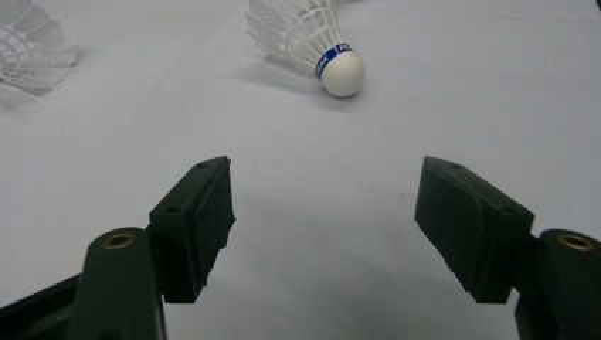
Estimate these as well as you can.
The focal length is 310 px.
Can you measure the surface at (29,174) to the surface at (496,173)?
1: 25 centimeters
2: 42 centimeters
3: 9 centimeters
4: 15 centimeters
1
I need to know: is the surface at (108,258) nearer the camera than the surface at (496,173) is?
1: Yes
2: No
1
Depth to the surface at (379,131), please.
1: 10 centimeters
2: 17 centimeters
2
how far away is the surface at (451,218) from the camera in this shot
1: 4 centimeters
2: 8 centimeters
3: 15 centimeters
2
